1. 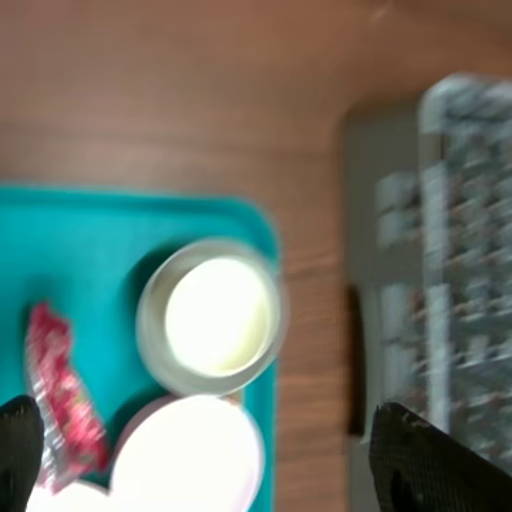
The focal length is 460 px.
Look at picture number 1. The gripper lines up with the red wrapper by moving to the left.
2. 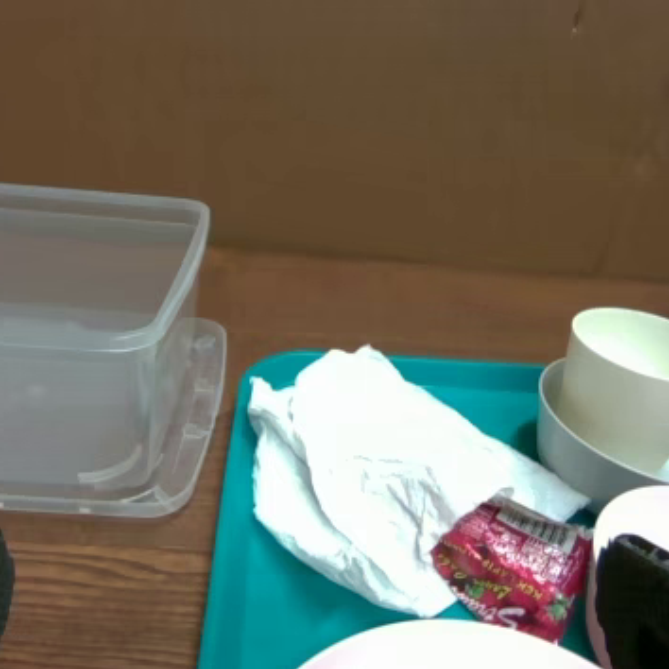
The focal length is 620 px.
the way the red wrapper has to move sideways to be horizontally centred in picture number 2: left.
